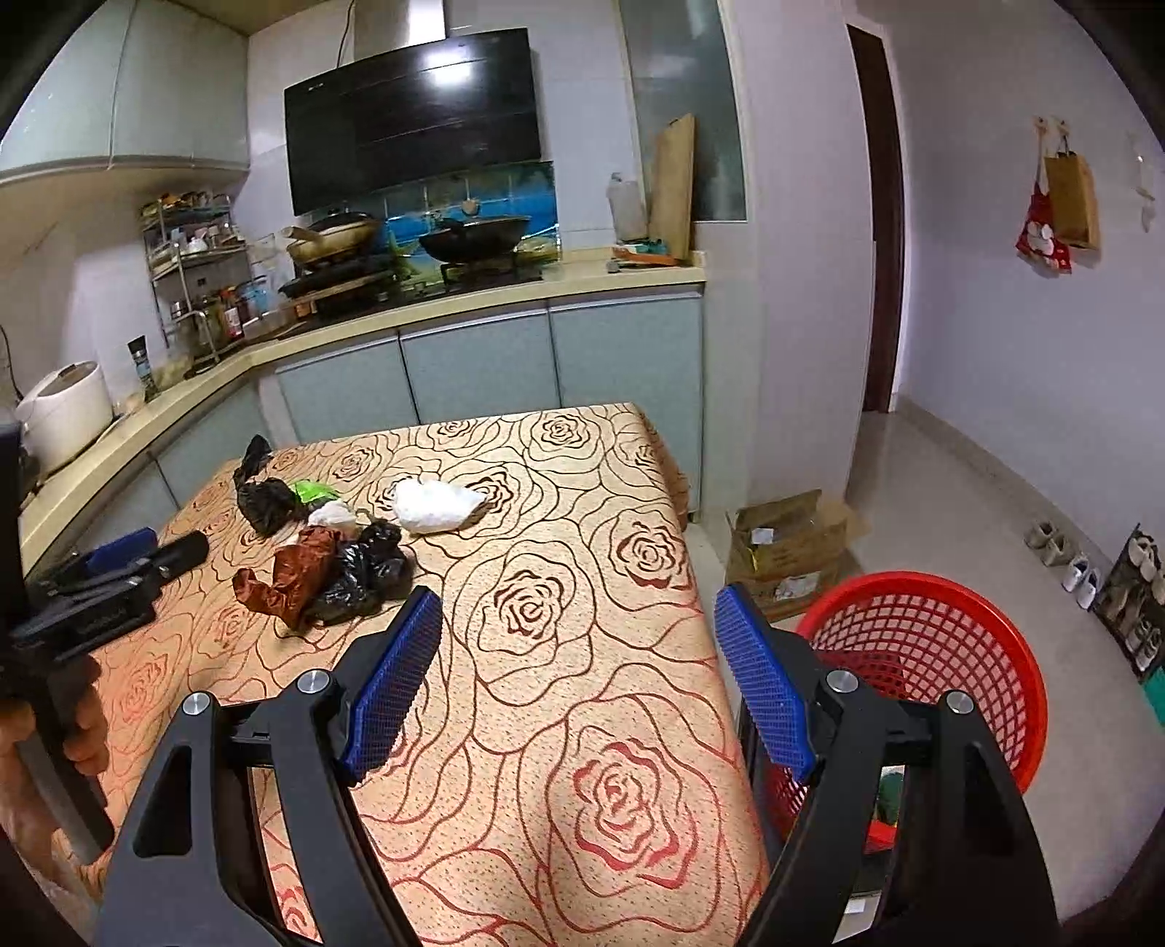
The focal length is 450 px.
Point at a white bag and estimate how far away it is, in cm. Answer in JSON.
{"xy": [427, 508], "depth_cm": 35.5}
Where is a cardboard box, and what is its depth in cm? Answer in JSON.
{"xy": [786, 573], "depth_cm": 94.1}
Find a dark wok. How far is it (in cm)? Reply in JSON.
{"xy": [463, 241], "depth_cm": 100.7}
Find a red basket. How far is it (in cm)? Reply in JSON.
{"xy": [916, 636], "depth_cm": 26.5}
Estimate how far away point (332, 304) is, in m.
1.060
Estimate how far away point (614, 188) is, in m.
1.275
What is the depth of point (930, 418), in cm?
169.3
